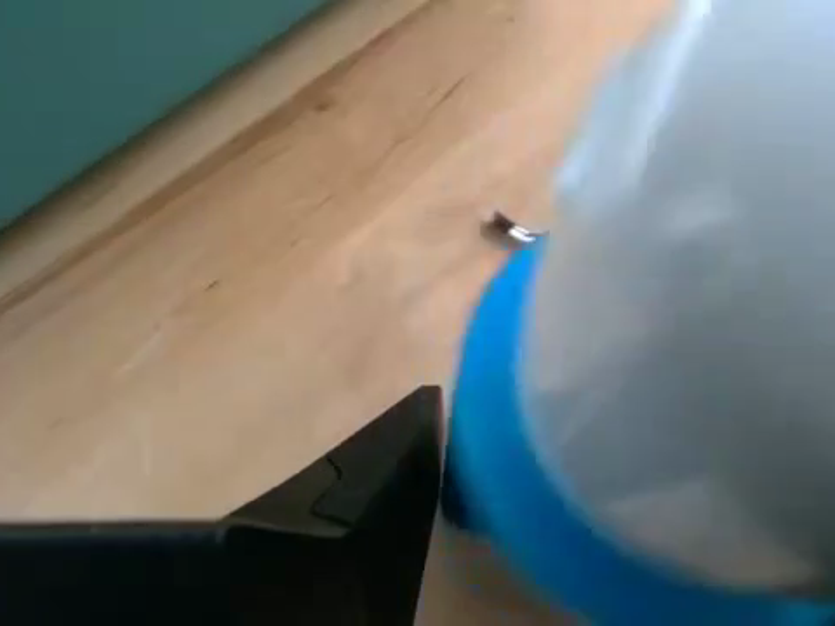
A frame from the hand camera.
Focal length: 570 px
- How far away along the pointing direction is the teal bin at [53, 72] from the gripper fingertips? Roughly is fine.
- 1 inch
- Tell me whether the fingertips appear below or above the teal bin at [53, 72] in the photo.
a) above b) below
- b
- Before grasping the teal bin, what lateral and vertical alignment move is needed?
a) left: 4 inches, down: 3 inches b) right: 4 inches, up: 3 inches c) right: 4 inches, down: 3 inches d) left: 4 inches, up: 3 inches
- d
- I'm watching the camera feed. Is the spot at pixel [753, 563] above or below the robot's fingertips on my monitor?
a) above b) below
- b
